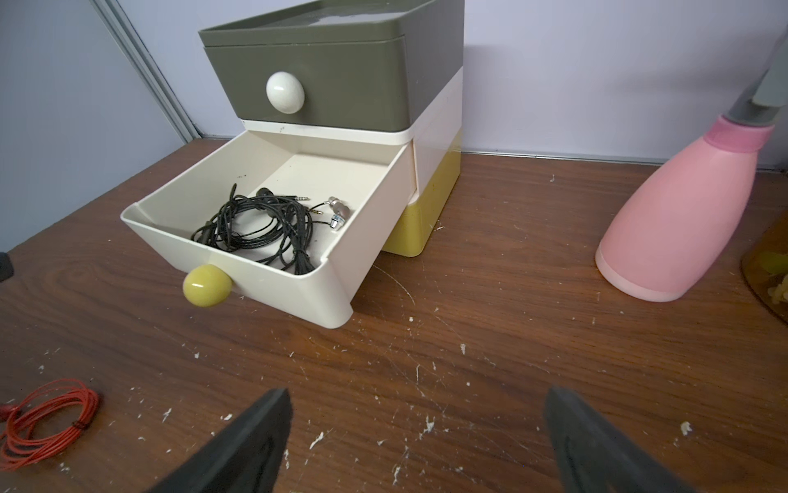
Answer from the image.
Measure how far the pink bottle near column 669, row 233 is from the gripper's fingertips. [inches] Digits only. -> 10.4
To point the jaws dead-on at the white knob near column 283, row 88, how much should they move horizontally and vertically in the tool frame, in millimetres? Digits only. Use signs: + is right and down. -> -104, -97
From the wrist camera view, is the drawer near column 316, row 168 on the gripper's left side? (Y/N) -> Y
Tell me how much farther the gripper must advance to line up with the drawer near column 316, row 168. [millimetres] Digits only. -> 273
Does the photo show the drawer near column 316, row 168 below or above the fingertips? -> above
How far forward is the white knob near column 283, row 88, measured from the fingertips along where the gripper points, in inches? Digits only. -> 7.6
